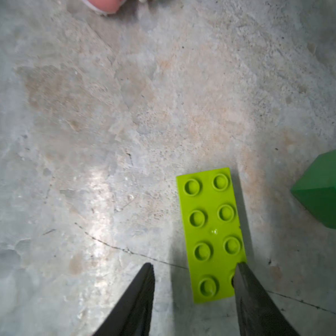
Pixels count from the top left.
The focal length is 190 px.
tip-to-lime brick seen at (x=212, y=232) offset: Right 1.1 centimeters; up 1.1 centimeters; forward 1.5 centimeters
